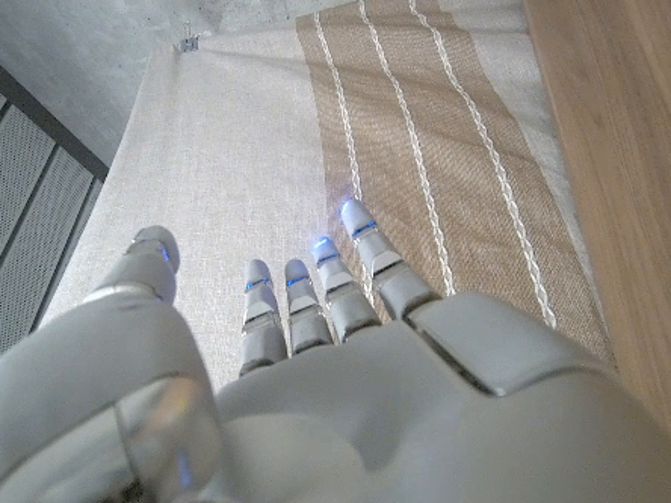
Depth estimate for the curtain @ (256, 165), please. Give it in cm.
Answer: roughly 62.8 centimeters
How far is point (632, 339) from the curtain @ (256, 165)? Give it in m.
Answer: roughly 0.566 meters
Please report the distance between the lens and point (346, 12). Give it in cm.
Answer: roughly 82.3 centimeters
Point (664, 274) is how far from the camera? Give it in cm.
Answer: roughly 34.1 centimeters
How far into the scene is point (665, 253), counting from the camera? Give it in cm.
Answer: roughly 34.0 centimeters
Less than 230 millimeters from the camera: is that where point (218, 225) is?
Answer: no
